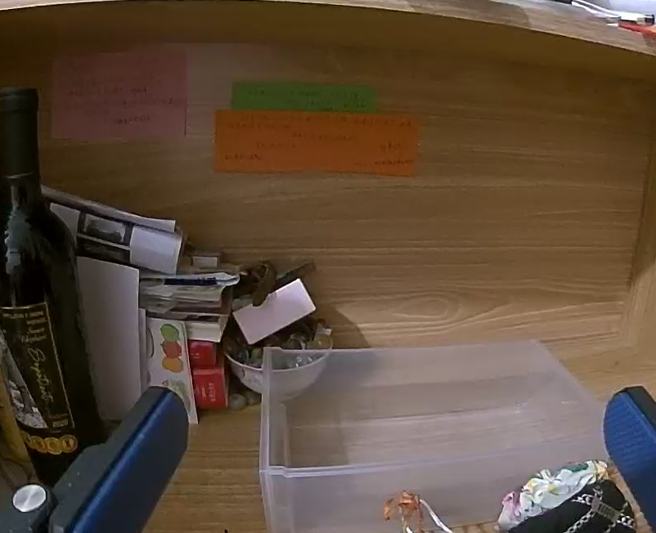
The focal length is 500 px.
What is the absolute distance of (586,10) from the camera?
11.01 inches

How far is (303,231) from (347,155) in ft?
0.298

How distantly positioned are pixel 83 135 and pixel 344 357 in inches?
13.39

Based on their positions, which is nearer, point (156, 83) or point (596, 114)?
point (156, 83)

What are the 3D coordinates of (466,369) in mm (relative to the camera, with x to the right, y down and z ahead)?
(128, 98, 451)

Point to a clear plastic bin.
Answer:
[316,506]

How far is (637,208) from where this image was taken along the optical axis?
1.858 feet

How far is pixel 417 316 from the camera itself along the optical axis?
1.868 feet

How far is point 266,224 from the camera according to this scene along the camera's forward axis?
20.30 inches

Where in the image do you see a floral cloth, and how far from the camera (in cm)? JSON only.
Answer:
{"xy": [549, 485], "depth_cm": 27.7}

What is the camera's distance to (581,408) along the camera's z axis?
35.6cm

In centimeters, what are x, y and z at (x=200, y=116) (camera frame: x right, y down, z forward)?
(-12.9, -14.7, 47.4)

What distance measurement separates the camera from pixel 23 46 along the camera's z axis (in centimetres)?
39.2

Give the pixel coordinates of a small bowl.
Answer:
[275, 367]

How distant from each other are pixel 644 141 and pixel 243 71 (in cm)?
49.5

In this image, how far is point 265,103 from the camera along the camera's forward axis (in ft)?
1.567

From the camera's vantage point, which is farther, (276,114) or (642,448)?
(276,114)

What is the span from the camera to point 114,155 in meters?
0.471

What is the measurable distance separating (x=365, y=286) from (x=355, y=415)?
15.1 cm

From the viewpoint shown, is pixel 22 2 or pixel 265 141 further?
pixel 265 141

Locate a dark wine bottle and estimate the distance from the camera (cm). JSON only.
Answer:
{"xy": [33, 310], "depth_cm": 27.8}
